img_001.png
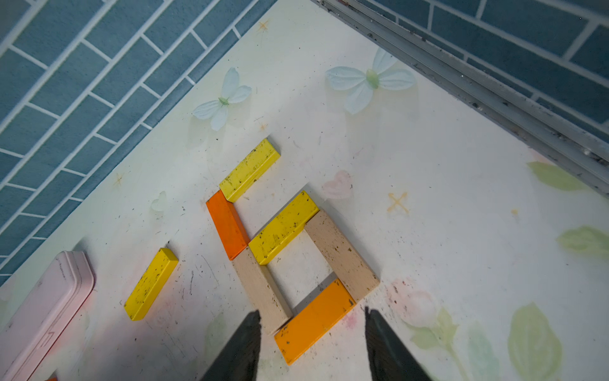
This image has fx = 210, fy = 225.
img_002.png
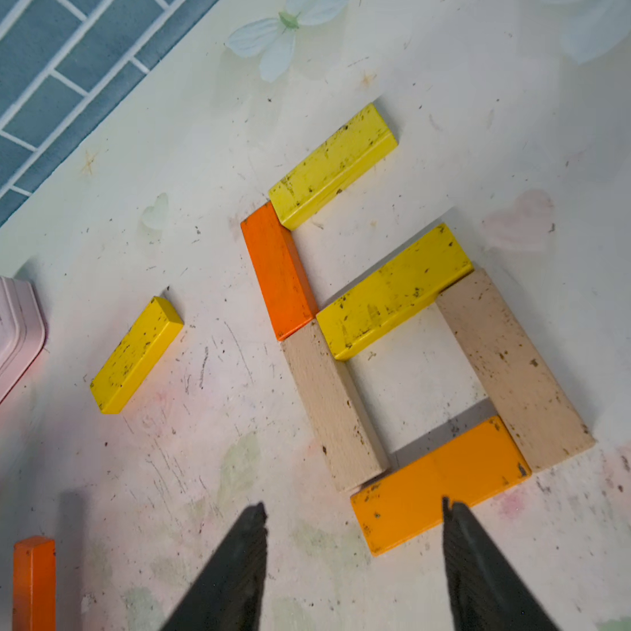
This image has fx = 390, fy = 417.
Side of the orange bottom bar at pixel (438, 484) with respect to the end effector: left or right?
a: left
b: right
b
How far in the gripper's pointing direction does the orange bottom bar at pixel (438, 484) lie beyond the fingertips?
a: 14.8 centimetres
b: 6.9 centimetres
b
